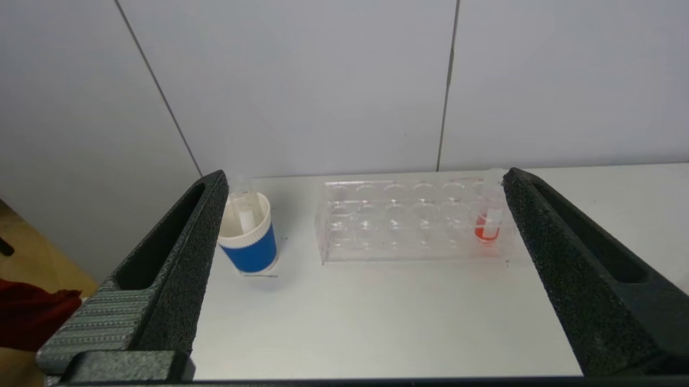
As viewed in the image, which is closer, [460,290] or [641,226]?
[460,290]

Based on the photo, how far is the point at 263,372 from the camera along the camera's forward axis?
0.387 metres

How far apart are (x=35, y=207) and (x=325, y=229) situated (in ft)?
2.220

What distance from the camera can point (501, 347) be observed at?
38.4cm

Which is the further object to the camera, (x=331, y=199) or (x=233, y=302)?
(x=331, y=199)

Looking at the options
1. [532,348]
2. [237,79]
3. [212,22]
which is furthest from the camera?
[237,79]

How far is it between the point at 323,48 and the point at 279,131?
5.99 inches

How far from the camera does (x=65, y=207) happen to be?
0.731 metres

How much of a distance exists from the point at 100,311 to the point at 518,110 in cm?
55.0

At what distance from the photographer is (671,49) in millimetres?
437

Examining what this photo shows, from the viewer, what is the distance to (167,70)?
47.9 centimetres

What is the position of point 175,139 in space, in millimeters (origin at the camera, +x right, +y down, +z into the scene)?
(-277, -88, 568)

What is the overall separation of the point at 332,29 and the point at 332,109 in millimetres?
114

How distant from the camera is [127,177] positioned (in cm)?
65.0

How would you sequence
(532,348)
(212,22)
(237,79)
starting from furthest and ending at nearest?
1. (237,79)
2. (212,22)
3. (532,348)

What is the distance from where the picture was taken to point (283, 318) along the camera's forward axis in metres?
0.433

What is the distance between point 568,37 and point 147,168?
679 mm

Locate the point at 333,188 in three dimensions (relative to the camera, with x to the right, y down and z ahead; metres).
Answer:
(-0.017, -0.008, 0.529)

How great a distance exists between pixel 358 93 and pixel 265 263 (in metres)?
0.268

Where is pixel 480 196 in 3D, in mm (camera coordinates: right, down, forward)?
(201, 5, 517)

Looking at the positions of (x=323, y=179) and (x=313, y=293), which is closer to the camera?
(x=313, y=293)

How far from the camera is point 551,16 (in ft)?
1.357

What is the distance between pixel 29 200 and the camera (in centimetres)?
71.2
